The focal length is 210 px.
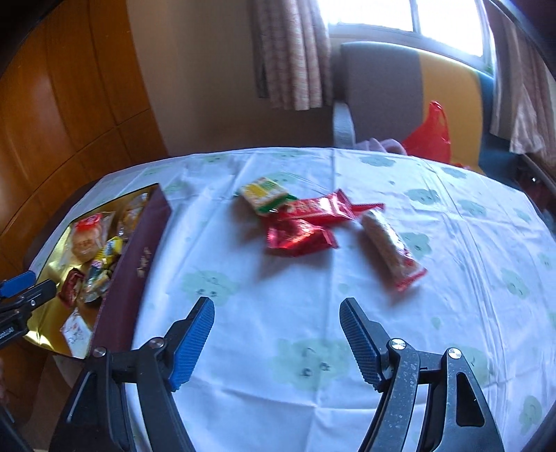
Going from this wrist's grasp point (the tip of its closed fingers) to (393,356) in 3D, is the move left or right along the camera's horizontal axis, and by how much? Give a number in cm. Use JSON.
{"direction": "right", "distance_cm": 4.3}

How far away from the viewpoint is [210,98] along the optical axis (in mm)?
1184

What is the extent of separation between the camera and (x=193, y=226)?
0.28 metres

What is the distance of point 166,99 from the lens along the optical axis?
1.23m

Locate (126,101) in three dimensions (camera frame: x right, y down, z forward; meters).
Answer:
(-1.129, -1.062, 1.032)

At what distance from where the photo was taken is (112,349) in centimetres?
13.4

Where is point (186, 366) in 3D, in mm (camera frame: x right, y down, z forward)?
(-37, 51, 71)

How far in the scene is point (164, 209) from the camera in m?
0.29

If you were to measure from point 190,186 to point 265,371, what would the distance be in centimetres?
33.3

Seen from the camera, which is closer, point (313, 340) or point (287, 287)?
point (313, 340)

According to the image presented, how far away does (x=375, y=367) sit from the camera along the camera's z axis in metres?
0.06

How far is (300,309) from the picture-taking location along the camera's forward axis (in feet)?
0.61

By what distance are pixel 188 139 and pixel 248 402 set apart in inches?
70.45

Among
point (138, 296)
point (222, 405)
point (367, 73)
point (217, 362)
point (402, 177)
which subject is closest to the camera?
point (222, 405)

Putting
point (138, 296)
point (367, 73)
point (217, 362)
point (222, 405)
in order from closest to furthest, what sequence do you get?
point (222, 405), point (217, 362), point (138, 296), point (367, 73)

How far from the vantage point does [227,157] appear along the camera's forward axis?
0.43m

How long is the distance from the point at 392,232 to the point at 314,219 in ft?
0.31

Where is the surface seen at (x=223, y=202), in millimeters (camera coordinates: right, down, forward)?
(-80, -60, 315)

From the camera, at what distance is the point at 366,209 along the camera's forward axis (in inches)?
9.64

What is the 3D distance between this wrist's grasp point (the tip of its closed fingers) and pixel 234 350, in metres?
0.07

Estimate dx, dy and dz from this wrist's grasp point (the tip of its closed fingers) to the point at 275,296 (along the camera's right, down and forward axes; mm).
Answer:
(-3, 14, 70)

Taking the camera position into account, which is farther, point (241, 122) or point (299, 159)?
point (241, 122)

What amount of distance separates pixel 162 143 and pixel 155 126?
0.19m

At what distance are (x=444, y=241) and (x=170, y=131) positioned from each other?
6.264 feet

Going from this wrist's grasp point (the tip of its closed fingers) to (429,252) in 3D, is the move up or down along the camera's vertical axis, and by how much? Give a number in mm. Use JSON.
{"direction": "up", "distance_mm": 25}

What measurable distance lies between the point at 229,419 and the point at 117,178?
75.0 cm

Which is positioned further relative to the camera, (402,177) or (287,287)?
(402,177)
